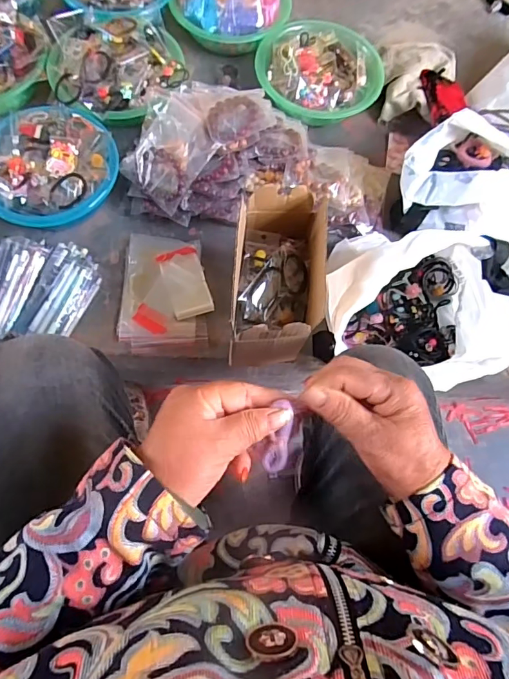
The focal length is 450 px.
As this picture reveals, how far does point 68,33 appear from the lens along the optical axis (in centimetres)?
81.3

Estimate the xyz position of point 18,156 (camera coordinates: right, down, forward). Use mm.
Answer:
(-376, -291, 709)

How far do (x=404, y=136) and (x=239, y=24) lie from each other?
385mm

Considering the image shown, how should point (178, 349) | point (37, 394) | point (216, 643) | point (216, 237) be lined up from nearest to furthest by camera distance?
point (216, 643)
point (37, 394)
point (178, 349)
point (216, 237)

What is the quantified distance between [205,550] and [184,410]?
0.427 ft

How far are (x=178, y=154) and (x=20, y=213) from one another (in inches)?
10.54

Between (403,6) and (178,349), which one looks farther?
(403,6)

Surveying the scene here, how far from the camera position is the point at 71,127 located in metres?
0.74

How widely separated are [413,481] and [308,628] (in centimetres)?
11.5

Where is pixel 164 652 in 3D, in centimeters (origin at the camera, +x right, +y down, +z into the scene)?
(-4.1, 14.3, 20.3)

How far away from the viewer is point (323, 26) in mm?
880

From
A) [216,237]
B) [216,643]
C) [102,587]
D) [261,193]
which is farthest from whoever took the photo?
[216,237]

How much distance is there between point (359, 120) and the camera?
89.1 centimetres

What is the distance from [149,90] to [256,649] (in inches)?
33.37

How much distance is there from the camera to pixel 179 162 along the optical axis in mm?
722

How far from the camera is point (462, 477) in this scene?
29.8cm

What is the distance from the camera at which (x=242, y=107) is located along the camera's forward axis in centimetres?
71.8

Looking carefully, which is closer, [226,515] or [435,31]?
[226,515]

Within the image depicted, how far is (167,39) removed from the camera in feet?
2.67

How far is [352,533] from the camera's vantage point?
0.41 m

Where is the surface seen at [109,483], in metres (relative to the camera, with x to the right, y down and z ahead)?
(-0.084, 0.084, 0.260)

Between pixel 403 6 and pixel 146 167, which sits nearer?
pixel 146 167

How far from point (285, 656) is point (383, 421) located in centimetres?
14.6
